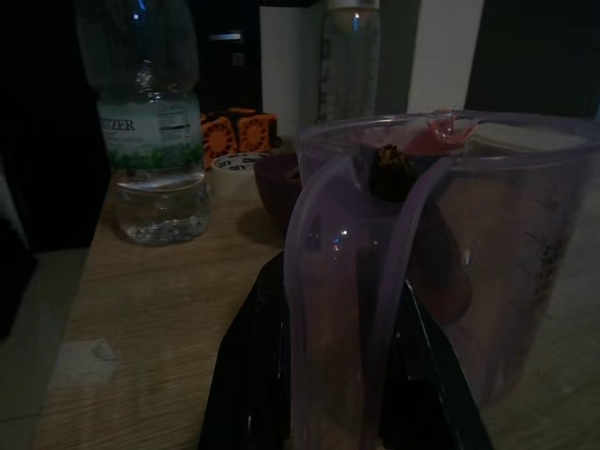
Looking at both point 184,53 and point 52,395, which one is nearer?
point 52,395

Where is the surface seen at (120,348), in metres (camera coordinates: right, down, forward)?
(-0.102, 0.070, 0.211)

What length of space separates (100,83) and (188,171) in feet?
0.286

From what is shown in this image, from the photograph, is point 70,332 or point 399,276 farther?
point 70,332

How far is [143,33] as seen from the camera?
256 millimetres

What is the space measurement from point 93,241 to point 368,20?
0.393 metres

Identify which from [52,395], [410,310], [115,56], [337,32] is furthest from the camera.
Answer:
[337,32]

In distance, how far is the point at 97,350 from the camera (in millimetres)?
209

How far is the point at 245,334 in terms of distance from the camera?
6.8cm

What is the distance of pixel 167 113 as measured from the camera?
282mm

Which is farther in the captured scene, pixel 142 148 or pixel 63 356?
pixel 142 148

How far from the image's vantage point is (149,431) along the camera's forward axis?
0.544ft

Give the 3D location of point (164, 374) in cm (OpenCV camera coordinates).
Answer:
(-7.1, 7.8, 19.5)

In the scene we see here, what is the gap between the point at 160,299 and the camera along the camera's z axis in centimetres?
25.4

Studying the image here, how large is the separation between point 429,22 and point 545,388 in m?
0.732

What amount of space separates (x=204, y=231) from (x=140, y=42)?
162mm

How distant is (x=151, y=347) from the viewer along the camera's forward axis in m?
0.212

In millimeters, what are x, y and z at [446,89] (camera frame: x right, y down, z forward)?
(304, -283, 793)

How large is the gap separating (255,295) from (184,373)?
5.81 inches

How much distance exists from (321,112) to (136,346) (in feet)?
1.341

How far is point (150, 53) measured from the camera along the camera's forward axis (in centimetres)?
26.4

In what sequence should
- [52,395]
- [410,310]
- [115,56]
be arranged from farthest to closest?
[115,56]
[52,395]
[410,310]

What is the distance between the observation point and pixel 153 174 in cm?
29.6
